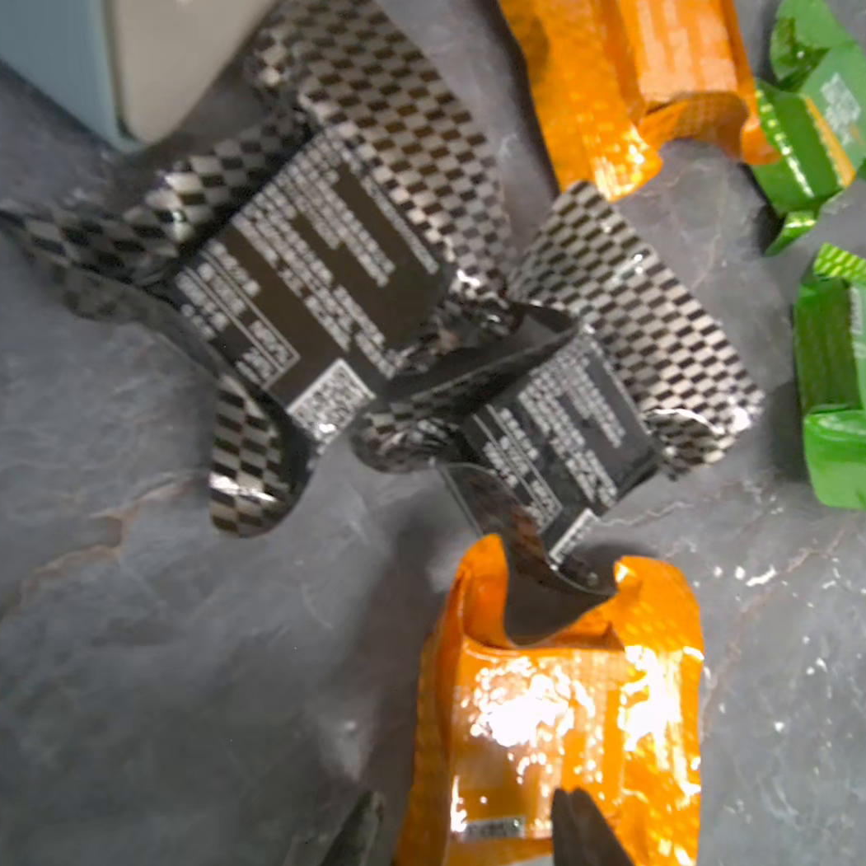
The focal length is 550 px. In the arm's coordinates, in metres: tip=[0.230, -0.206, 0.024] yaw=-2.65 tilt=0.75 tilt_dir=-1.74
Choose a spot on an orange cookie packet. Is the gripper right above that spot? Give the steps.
Orange cookie packet: pixel (561, 712)
Spot straight below the gripper: (471, 812)
Offset right in the picture ≈ 0.020 m
Offset up in the picture ≈ 0.013 m
Picture right, in the arm's axes = (cos(yaw), sin(yaw)) = (cos(-2.65), sin(-2.65)) = (-0.882, -0.472)
Picture up, in the arm's axes = (-sin(yaw), cos(yaw)) = (0.472, -0.882)
Move = offset right * picture right + offset up * picture up = 0.020 * (-0.882, -0.472) + 0.013 * (0.472, -0.882) = (-0.012, -0.021) m
New position = tip + move = (0.230, -0.206) + (-0.012, -0.021) = (0.218, -0.227) m
Distance to move = sqrt((-0.012)^2 + (-0.021)^2) = 0.024 m
Lined up (within 0.02 m)? 0.024 >= 0.02, so no
